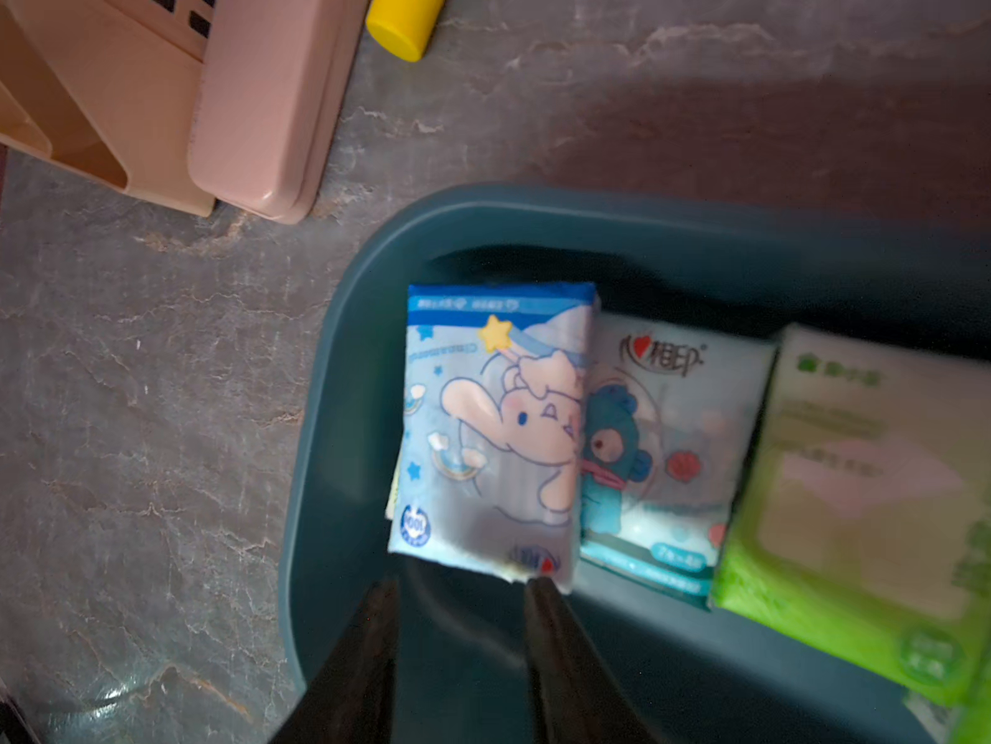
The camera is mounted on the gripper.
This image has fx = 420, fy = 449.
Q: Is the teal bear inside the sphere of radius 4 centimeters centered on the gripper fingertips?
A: no
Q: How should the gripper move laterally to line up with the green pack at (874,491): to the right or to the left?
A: right
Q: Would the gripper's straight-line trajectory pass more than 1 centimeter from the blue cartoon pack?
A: yes
